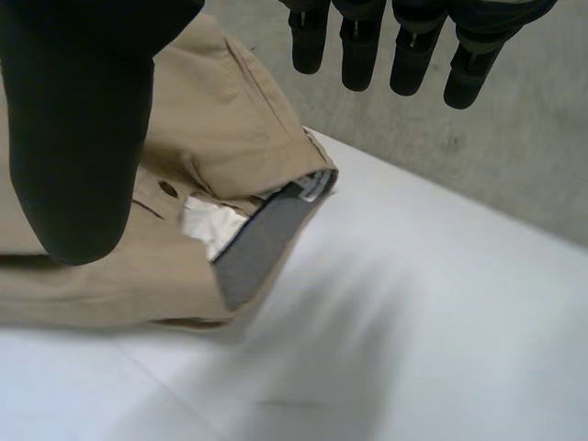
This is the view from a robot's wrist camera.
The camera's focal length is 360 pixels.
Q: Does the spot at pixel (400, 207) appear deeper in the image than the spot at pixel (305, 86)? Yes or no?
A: no
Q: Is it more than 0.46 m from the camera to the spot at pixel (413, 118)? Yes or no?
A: yes
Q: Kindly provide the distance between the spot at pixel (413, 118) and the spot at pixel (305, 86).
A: 0.211 m
